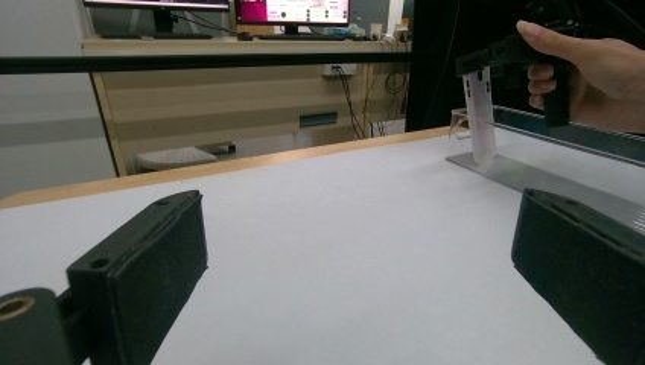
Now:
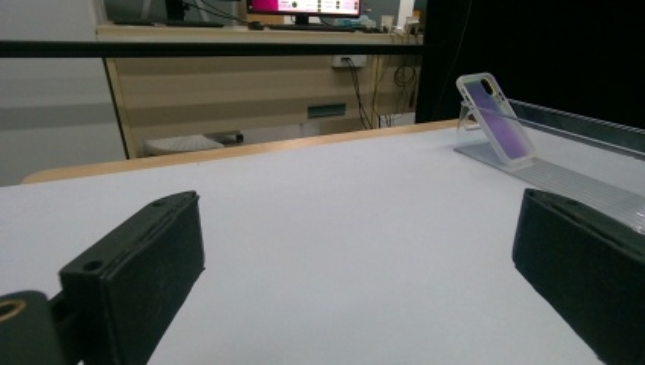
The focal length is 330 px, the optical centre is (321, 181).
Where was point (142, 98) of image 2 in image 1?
[130, 111]
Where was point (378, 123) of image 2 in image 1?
[370, 131]
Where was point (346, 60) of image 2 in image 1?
[336, 68]
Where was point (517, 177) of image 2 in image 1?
[511, 186]
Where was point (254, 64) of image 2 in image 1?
[244, 75]
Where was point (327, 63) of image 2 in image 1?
[318, 72]
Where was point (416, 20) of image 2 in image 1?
[404, 27]
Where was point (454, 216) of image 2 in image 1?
[447, 231]
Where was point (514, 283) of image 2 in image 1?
[513, 304]
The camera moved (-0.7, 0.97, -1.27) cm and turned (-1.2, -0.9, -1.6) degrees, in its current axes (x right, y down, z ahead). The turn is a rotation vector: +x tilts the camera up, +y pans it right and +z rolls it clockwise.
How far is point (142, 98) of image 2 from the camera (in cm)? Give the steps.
Match in image 1: (130, 111)
Lens distortion: small
Corrected for the turn = (130, 111) rotated by (1.2, 0.9, 1.6) degrees = (138, 99)
Disparity in x = 138 - 142 = -4 px, too small to triangulate
Depth: about 128.5 cm
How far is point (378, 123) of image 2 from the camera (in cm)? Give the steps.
Match in image 1: (370, 131)
Lens distortion: small
Corrected for the turn = (370, 131) rotated by (1.2, 0.9, 1.6) degrees = (377, 125)
Disparity in y = 125 - 123 = 2 px, too small to triangulate
Depth: about 182.7 cm
